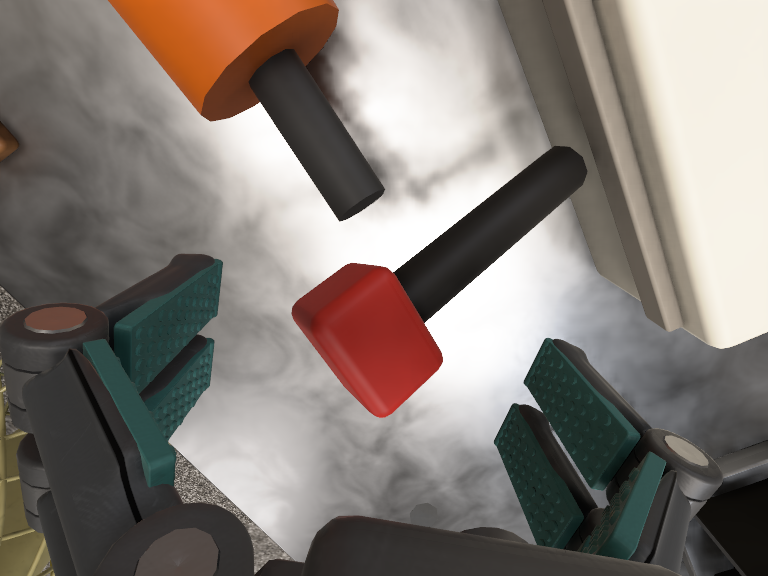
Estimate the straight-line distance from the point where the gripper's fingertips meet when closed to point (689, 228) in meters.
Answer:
0.16

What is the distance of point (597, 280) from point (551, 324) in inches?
2.02

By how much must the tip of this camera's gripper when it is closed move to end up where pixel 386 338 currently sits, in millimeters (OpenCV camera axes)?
(4, -9, -3)

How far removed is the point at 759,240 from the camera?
0.17 meters

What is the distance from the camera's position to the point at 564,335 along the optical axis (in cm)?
32.3

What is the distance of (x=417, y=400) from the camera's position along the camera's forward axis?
1.146 ft

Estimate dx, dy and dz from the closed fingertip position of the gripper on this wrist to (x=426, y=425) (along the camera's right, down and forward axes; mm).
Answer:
(46, 109, 228)

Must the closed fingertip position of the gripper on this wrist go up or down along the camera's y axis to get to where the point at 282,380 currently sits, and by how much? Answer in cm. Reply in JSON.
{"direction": "down", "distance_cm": 5.9}

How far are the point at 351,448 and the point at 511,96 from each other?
34.0cm

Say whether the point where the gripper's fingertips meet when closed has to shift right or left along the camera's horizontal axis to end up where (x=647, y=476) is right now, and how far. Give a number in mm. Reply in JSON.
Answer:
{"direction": "right", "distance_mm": 58}

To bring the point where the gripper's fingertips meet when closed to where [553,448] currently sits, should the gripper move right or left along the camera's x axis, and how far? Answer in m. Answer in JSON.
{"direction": "right", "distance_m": 0.060}

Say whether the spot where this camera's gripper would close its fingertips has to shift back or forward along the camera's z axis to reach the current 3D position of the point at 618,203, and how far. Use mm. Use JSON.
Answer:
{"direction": "forward", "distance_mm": 55}

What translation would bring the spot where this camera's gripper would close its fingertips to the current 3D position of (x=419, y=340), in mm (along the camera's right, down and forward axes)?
(17, -7, 3)

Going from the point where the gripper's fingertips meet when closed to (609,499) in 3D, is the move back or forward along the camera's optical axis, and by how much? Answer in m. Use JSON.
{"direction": "back", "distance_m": 0.039}

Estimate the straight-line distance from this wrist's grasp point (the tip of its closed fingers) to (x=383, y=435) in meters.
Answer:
0.26

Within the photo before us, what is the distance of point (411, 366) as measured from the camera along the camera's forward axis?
137 millimetres

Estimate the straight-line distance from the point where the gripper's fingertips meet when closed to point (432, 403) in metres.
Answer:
0.24

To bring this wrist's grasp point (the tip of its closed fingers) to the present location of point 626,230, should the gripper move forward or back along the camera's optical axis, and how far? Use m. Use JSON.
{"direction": "forward", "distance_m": 0.061}

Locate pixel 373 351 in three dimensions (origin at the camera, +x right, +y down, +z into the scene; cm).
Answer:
(-0.4, 2.2, 12.9)

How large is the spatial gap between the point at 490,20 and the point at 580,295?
0.21 m
